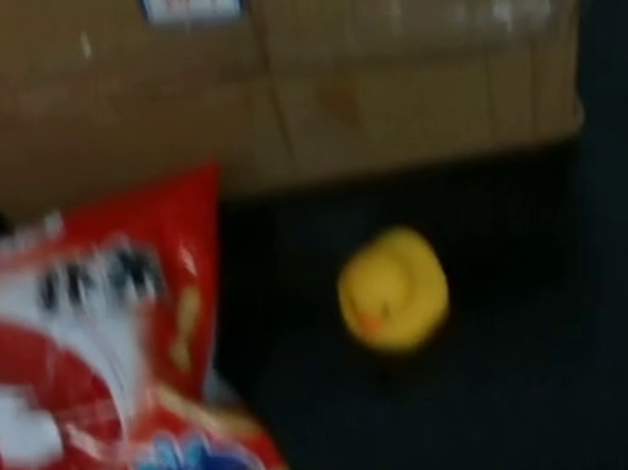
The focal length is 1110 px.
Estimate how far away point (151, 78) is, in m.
0.474
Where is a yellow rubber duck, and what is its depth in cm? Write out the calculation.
Location: (393, 288)
Edge pixels: (353, 335), (434, 254)
Size in the image = √((434 − 353)² + (335 − 254)²) = 115 px
True size ≈ 4.9 cm
Depth = focal length × true size / size in the image = 1110 × 4.9 / 115 = 47.3 cm
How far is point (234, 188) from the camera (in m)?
0.544
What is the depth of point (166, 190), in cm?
47.6
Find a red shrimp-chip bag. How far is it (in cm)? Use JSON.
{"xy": [48, 360], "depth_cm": 42.0}
